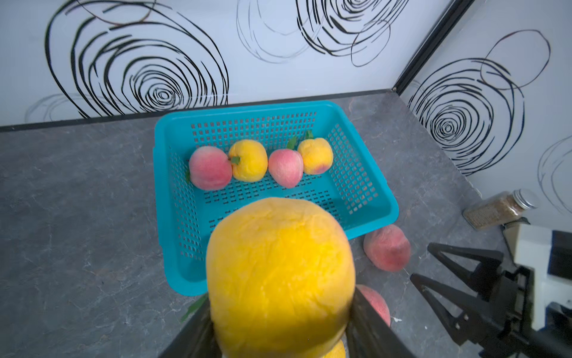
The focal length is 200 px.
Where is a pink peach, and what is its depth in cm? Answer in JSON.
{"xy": [209, 163], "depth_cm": 33.7}
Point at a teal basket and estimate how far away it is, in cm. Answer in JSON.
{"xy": [350, 190], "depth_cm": 40.5}
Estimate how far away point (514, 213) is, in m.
0.41
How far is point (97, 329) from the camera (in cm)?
26.7
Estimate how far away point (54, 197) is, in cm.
33.0
